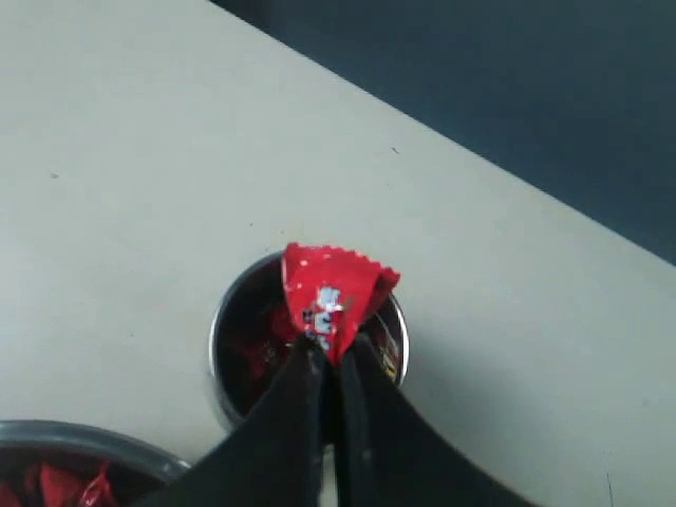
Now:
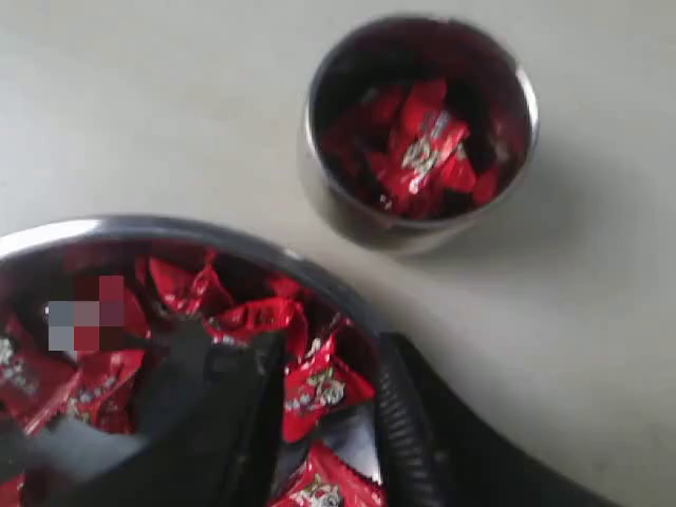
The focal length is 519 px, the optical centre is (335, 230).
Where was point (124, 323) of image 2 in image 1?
out of view
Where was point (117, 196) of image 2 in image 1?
[21, 393]
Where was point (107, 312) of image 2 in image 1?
out of view
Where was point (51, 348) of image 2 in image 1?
out of view
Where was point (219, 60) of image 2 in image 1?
[144, 266]
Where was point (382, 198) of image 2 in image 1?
hidden
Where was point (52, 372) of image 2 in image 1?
out of view
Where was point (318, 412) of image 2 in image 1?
out of view
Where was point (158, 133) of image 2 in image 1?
[74, 331]
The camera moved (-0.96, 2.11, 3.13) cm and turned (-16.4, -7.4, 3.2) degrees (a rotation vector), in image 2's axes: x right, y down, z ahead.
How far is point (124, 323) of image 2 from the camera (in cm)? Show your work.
Match in image 1: out of view, so can't triangulate
Depth ≈ 19.3 cm
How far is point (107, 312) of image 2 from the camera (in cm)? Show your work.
Match in image 1: out of view, so can't triangulate
Depth ≈ 19.2 cm
